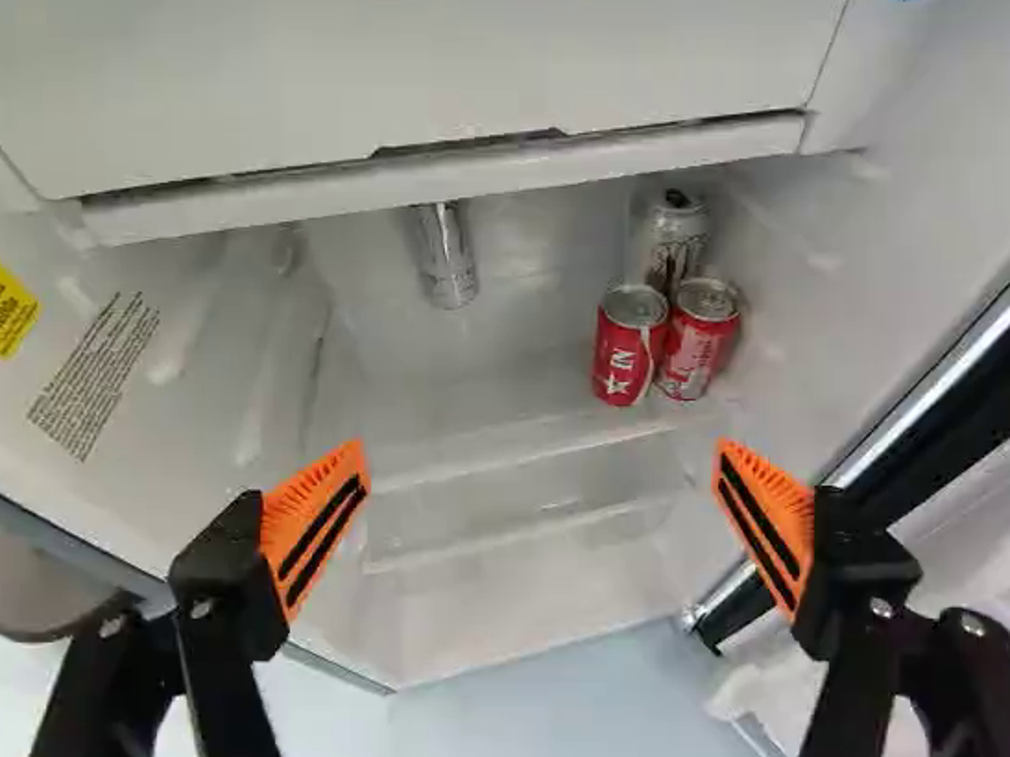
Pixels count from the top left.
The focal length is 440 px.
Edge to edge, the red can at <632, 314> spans 5cm.
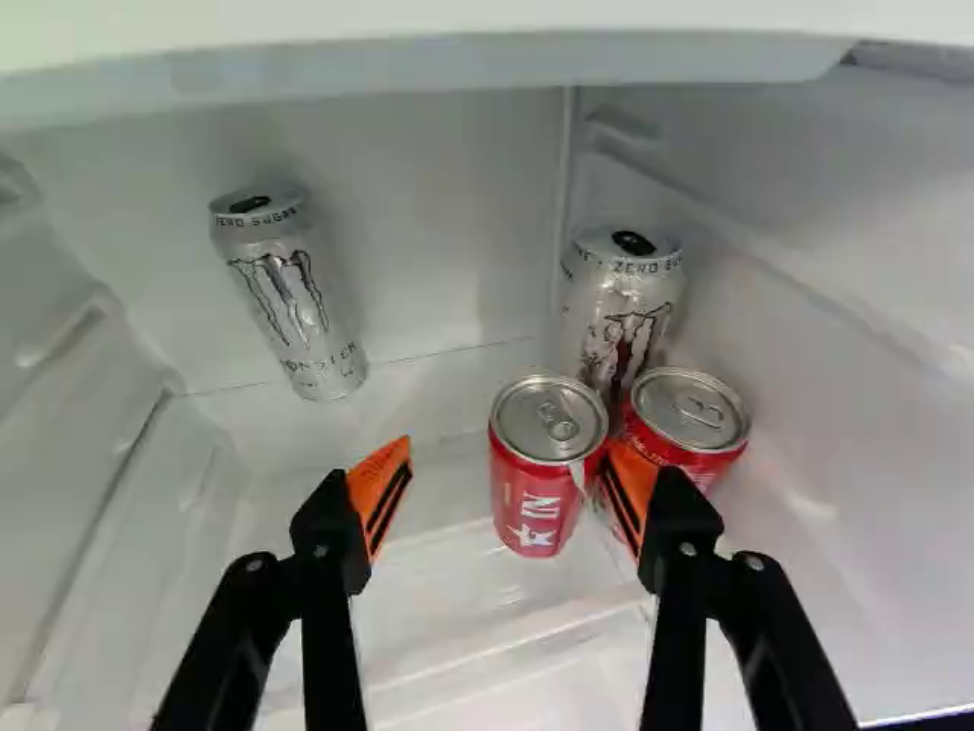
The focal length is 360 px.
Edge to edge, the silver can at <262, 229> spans 5cm.
